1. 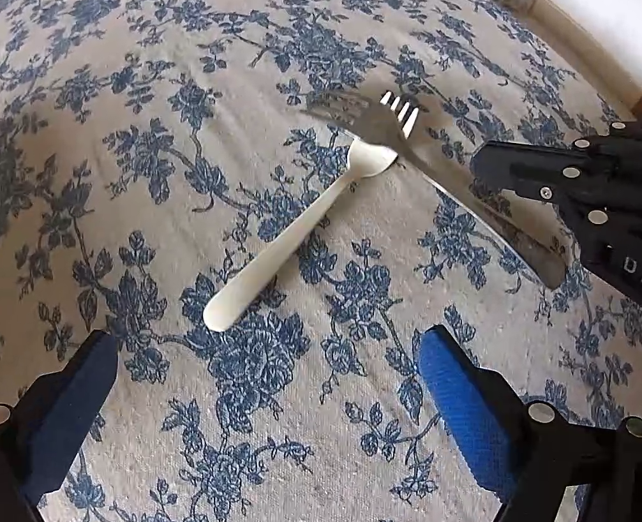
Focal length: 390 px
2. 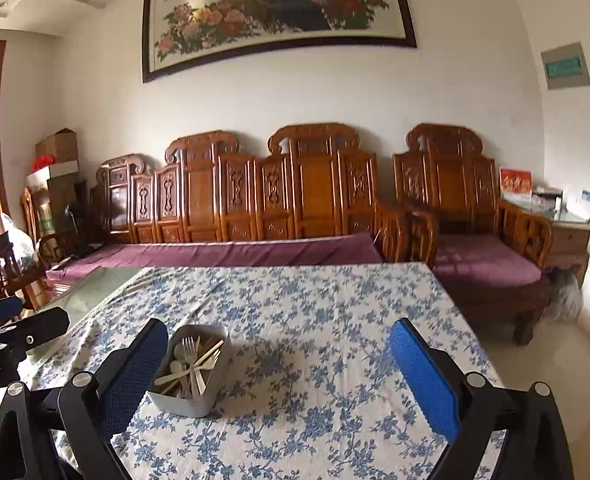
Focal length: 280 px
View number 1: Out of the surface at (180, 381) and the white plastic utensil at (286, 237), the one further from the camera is the white plastic utensil at (286, 237).
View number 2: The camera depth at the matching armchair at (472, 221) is 138 cm.
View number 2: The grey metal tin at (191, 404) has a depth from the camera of 36 cm.
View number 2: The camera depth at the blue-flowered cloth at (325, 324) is 62 cm.
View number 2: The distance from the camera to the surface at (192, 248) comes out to 150 cm.
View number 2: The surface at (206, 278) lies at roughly 89 cm from the camera.
